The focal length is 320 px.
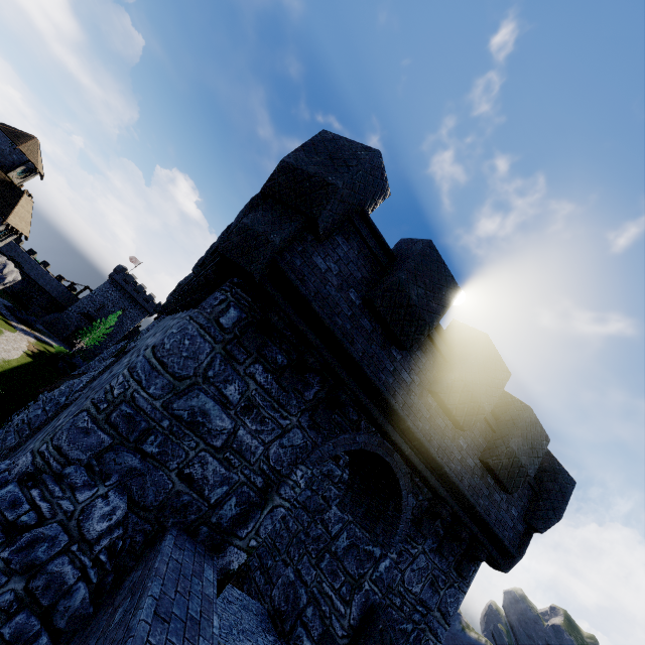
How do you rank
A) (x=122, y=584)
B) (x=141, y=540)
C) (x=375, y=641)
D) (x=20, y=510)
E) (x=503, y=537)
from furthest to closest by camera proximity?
(x=503, y=537), (x=375, y=641), (x=141, y=540), (x=122, y=584), (x=20, y=510)

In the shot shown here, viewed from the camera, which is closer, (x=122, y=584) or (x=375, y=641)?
(x=122, y=584)

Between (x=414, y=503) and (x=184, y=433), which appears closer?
(x=184, y=433)

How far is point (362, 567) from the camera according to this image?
704cm

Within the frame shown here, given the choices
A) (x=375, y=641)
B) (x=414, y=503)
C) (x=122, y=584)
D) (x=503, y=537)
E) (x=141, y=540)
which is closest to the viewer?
(x=122, y=584)

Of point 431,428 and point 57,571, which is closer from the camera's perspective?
point 57,571

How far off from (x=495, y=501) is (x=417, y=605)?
9.93 ft

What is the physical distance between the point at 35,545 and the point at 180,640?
2250 mm

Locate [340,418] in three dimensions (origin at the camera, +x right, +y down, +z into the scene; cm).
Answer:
(35, 193, 646)

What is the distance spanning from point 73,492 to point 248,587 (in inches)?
357

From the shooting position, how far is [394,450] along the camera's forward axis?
7.04m

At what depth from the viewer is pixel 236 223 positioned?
7.70 meters

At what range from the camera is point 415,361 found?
6.79 metres

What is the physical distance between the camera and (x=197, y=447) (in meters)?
5.16

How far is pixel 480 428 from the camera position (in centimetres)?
780

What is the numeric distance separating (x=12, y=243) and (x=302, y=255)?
260ft

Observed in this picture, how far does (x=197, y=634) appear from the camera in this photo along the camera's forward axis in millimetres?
3312

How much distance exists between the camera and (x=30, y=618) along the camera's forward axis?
3838mm

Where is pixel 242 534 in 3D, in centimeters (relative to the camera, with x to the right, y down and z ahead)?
(-133, 351, 534)

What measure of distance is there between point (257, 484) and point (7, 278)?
50.2 metres

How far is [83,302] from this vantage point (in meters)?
61.9

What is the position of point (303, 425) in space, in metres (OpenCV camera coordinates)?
(-0.35, 1.94, 6.07)

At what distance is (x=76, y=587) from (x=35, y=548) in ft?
2.65
